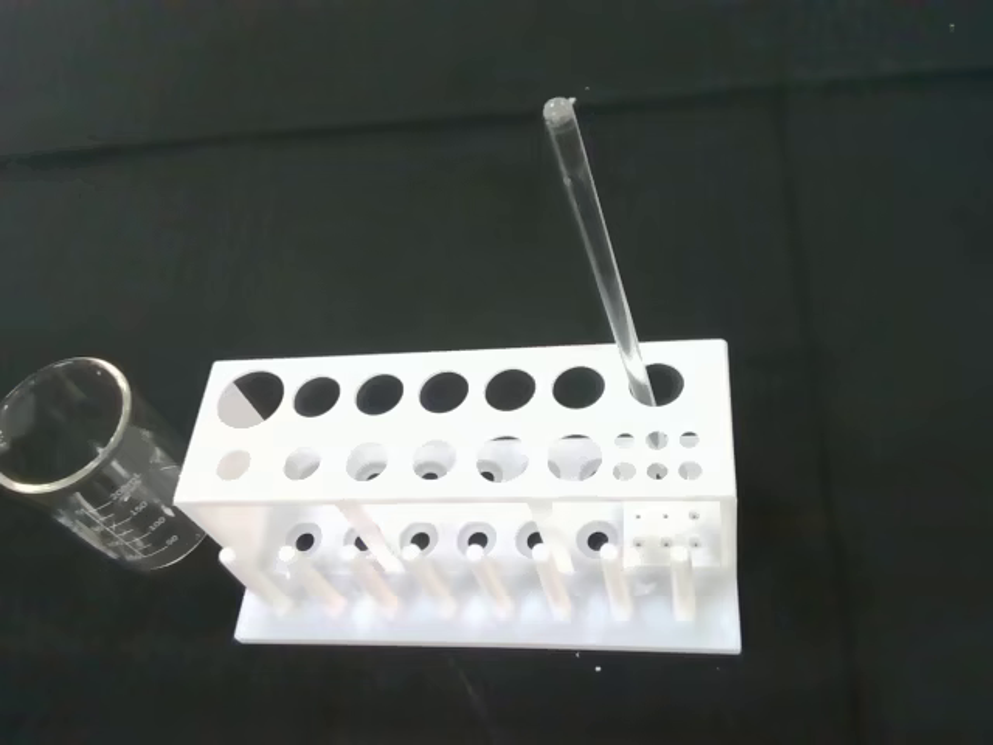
Please report the distance between the lens and the rod near (x=560, y=115). [mm] -> ~240 mm
How far back from the lens is the white test tube rack (mm)? -> ~379 mm
Hey, how wide's the white test tube rack (mm)? -> ~132 mm
how big is the white test tube rack lengthwise
[mm] -> ~225 mm
